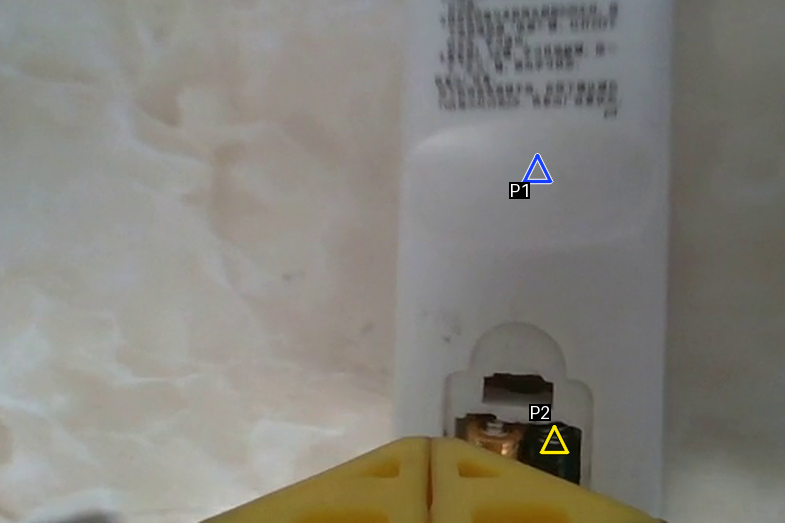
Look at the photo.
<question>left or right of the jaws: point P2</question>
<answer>Right</answer>
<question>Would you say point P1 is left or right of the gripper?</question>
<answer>Right</answer>
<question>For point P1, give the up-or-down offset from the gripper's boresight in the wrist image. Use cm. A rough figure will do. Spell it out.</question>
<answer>Four centimetres up</answer>
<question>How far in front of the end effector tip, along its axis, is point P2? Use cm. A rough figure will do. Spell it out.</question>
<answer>One centimetre</answer>
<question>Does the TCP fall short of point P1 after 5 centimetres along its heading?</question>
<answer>No</answer>
